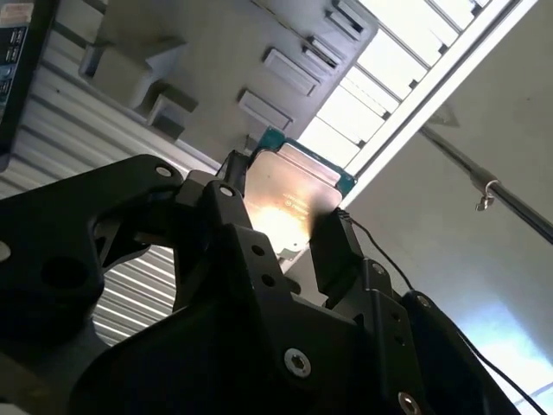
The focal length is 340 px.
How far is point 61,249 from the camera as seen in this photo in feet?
0.21

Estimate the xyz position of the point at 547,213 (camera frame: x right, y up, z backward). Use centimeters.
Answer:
(115.3, -2.7, -143.6)

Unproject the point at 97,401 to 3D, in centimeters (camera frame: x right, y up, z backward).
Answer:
(-2.7, -2.9, -5.1)

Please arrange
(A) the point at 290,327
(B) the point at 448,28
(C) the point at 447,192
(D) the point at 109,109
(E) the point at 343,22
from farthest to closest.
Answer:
(C) the point at 447,192
(D) the point at 109,109
(B) the point at 448,28
(E) the point at 343,22
(A) the point at 290,327

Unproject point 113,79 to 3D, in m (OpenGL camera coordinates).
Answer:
(-0.100, 0.078, -0.209)

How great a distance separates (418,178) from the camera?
1356mm

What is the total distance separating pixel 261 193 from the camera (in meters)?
0.14

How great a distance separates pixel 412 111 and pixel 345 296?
31.3cm

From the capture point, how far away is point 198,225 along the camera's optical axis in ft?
0.34

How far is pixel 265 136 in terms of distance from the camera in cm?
13.2

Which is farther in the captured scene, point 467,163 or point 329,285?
point 467,163

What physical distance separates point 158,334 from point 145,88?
0.20 m

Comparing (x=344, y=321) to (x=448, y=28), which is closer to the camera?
(x=344, y=321)

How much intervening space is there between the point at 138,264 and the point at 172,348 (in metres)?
0.45

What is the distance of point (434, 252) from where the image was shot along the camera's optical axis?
1549mm

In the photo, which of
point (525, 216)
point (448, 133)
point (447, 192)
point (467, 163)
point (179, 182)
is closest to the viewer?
point (179, 182)

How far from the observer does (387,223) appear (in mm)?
1468

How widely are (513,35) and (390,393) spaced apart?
1.38 metres

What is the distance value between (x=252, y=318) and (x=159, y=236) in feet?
0.15

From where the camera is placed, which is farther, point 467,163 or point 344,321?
point 467,163

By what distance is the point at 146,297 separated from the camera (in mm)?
507

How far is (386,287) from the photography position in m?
0.11
